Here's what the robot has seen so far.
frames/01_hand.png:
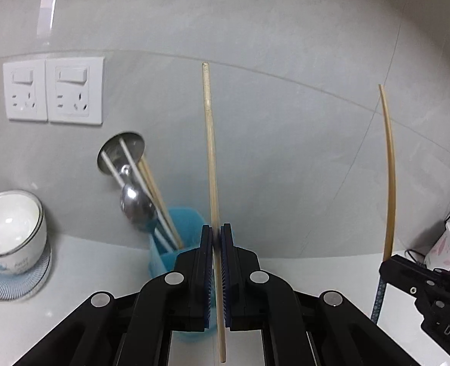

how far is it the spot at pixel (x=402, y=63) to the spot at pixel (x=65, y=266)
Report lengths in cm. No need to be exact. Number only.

59

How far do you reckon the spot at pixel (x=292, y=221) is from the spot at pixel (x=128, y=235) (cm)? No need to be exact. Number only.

26

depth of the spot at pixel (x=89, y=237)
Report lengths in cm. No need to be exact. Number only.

35

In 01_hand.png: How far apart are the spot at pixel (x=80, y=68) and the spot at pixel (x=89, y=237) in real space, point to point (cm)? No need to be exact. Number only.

28

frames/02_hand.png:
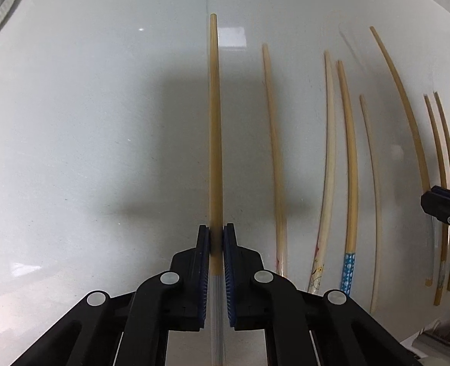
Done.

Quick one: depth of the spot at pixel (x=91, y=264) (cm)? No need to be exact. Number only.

14

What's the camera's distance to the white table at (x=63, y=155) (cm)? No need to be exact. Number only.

15

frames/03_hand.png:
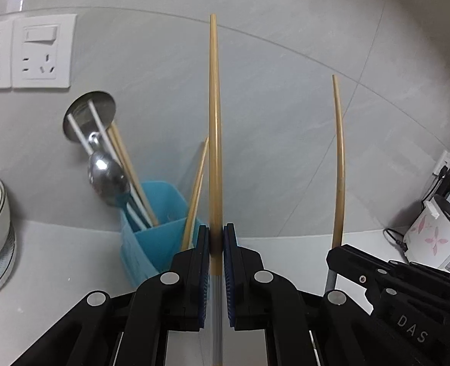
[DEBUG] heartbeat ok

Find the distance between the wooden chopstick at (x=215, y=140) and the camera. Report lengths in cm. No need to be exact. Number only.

13

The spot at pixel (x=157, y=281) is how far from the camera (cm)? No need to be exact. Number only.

8

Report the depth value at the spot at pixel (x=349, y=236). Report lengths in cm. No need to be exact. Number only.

53

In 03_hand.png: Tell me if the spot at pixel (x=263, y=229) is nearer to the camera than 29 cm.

nope

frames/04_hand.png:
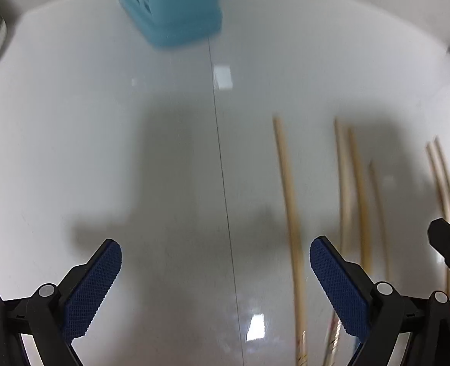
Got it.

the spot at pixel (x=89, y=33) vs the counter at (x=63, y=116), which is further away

spot at pixel (x=89, y=33)

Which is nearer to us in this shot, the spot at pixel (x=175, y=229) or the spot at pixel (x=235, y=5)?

spot at pixel (x=175, y=229)

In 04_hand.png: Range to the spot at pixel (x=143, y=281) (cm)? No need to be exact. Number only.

13

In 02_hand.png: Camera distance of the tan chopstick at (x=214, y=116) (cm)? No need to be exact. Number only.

16

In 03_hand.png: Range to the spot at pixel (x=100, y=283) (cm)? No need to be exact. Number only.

27

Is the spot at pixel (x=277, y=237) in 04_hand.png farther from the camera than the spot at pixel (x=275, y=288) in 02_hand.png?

yep

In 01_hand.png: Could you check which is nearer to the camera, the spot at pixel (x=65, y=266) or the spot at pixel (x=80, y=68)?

spot at pixel (x=80, y=68)

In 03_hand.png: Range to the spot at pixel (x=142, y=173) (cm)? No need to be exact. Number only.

29

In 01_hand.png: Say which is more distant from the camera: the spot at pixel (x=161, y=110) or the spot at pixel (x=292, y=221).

spot at pixel (x=292, y=221)

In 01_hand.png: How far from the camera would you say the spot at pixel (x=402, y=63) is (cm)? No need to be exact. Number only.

22

